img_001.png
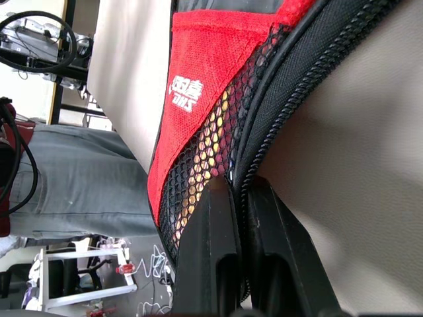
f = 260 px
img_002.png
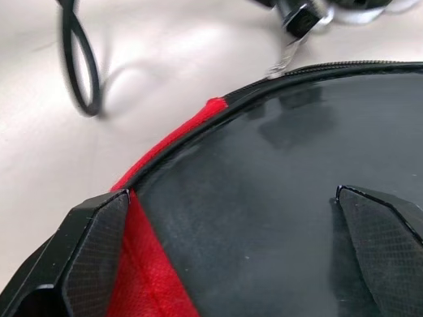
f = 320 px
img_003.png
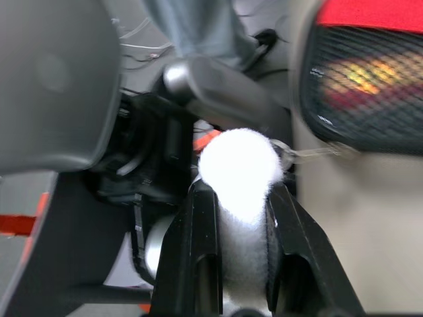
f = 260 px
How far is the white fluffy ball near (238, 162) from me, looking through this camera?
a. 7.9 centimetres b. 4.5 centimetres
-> a
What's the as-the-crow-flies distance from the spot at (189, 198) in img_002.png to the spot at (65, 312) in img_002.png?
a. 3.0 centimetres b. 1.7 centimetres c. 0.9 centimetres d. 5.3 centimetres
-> d
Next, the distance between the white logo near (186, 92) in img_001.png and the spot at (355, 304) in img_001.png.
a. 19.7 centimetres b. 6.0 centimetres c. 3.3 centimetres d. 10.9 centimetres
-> d
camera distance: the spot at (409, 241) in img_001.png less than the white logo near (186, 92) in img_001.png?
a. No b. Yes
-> b
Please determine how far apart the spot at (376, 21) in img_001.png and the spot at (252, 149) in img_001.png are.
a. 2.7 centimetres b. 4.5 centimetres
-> b
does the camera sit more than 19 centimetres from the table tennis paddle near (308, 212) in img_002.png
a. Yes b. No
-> b
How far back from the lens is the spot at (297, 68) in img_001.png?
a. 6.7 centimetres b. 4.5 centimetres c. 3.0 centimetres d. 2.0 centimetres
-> a
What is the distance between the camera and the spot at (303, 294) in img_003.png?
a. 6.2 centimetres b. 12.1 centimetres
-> a
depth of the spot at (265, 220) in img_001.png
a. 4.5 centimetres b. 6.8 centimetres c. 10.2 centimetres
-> b
